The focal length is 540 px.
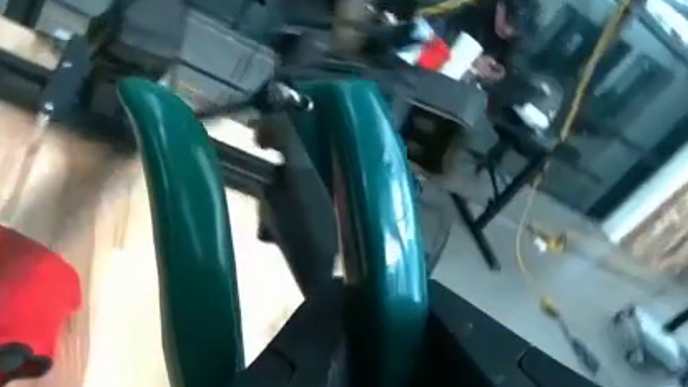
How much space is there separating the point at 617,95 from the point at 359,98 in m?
4.960

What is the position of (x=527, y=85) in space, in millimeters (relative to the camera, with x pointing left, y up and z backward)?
(-954, 560, -2826)

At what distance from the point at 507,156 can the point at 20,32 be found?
401.3 cm

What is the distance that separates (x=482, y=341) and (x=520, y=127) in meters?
2.990

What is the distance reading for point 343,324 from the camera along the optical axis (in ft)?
0.272

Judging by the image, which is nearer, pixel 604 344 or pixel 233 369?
pixel 233 369

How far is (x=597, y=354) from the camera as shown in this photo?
3.184 metres

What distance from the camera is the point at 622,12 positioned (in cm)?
392.3

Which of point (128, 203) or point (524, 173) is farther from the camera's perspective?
point (524, 173)

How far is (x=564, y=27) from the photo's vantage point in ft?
12.631

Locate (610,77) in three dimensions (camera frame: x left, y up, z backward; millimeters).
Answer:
(-2122, 924, -4322)

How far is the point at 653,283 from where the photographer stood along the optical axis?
5042 millimetres

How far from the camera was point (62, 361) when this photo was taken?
0.404 metres

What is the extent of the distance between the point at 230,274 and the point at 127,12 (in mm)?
551

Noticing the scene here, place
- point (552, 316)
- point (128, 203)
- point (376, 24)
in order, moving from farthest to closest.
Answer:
point (552, 316), point (128, 203), point (376, 24)

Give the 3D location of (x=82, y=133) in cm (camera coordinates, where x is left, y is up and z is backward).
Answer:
(30.2, 6.9, -62.0)

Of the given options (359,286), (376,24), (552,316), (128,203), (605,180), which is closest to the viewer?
(359,286)

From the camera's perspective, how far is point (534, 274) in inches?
140.79

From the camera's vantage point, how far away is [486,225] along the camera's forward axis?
355.2cm

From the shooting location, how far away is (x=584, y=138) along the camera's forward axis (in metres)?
4.675

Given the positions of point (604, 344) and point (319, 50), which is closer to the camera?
point (319, 50)

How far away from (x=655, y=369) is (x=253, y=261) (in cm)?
375.3

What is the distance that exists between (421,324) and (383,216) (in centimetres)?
1.8
